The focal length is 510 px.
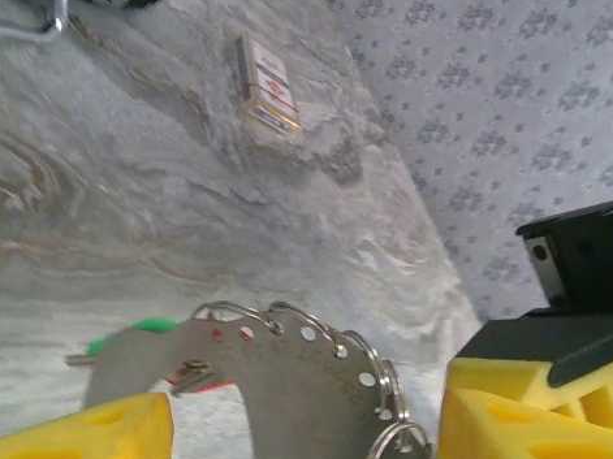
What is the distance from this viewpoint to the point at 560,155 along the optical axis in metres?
0.69

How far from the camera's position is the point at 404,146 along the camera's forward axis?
81.2 centimetres

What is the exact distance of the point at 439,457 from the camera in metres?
0.10

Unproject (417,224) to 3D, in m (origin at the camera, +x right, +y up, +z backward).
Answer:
(0.140, 0.007, -0.650)

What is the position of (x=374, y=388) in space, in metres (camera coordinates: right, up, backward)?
(0.017, -0.040, -0.128)

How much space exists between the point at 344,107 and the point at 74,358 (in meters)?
0.48

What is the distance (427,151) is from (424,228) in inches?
6.98

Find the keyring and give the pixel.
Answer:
(290, 402)

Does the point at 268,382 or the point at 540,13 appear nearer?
the point at 268,382

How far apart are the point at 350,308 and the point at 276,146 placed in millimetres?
158

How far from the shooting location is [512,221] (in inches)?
28.94

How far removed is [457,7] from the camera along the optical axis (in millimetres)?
750

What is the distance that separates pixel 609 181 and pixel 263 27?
18.94 inches

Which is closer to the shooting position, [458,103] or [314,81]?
[314,81]

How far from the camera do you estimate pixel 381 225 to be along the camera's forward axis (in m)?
0.56

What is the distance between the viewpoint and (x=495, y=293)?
75.8 centimetres

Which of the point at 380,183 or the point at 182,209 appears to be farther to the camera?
the point at 380,183

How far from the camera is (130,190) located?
0.30 meters
